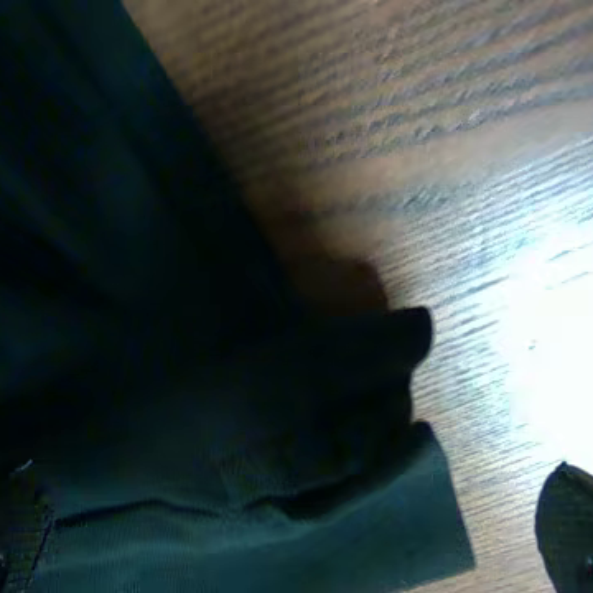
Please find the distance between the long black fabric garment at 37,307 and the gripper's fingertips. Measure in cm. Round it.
Approximately 7 centimeters
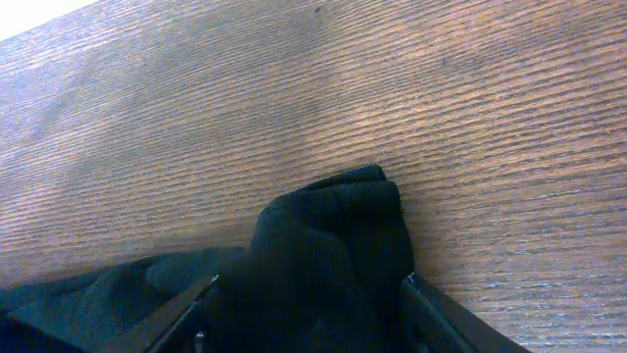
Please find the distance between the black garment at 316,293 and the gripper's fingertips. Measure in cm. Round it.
Approximately 1 centimeter
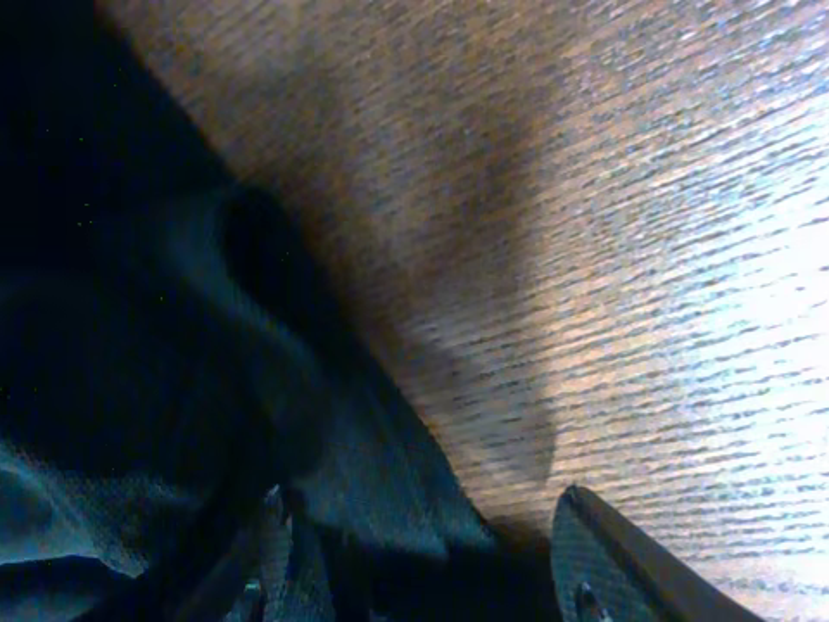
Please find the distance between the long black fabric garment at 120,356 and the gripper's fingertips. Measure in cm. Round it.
Approximately 6 centimeters
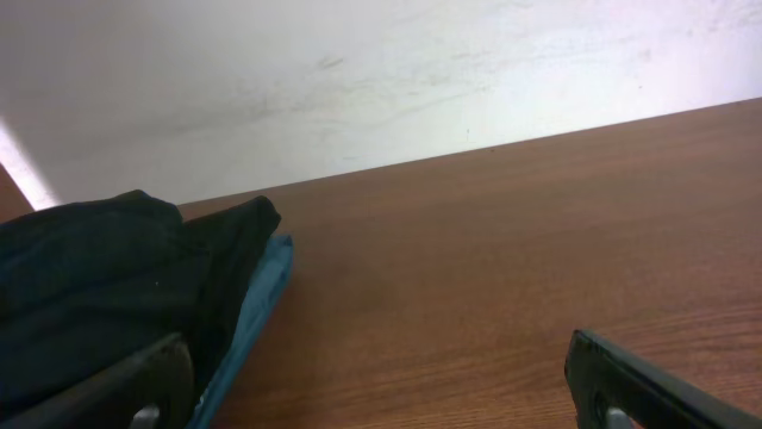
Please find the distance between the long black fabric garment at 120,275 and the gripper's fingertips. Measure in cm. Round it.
Approximately 19 centimeters
